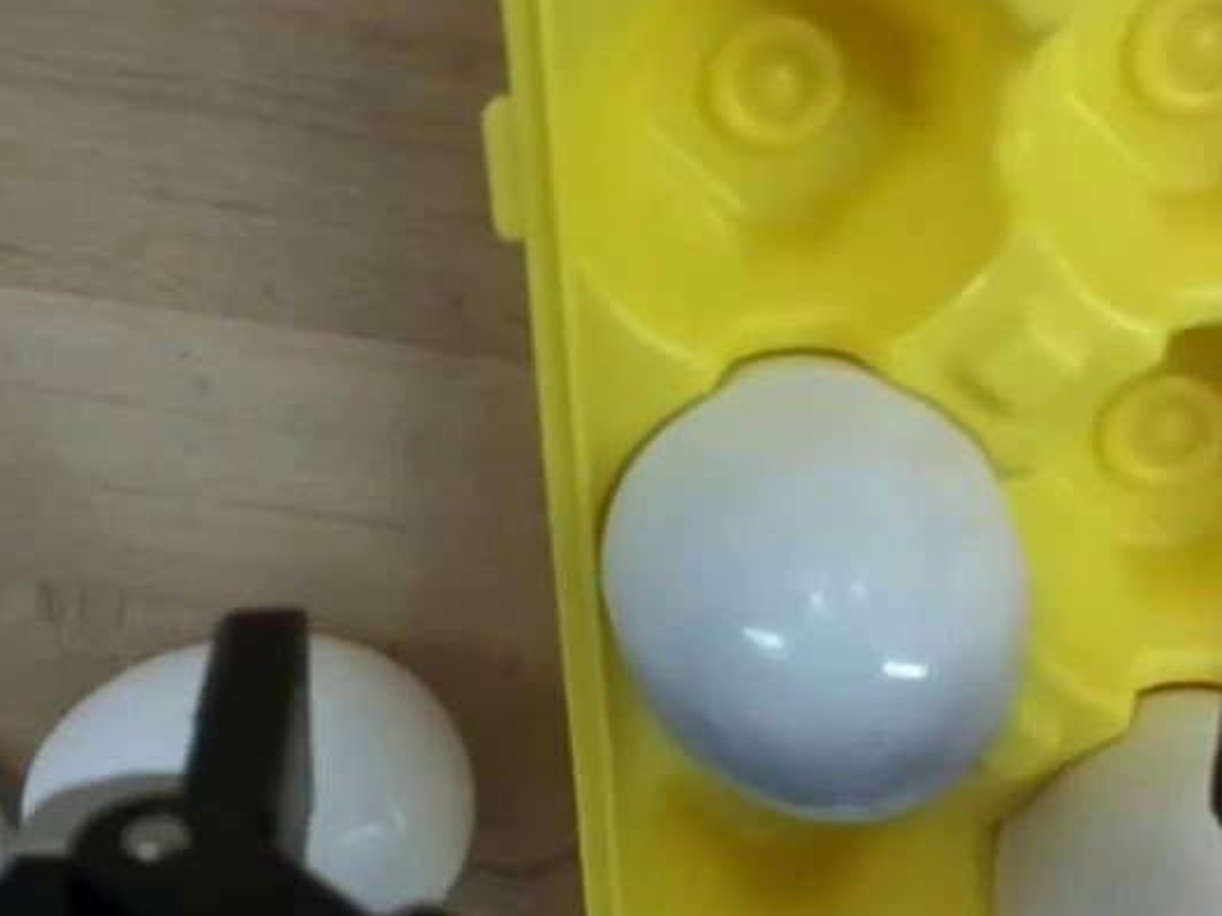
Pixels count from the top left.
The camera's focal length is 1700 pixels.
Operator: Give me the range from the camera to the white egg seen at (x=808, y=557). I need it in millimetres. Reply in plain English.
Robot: The camera is separated from the white egg seen at (x=808, y=557) by 164 millimetres.
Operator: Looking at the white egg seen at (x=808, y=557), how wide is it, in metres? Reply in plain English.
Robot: Edge to edge, the white egg seen at (x=808, y=557) spans 0.042 metres.
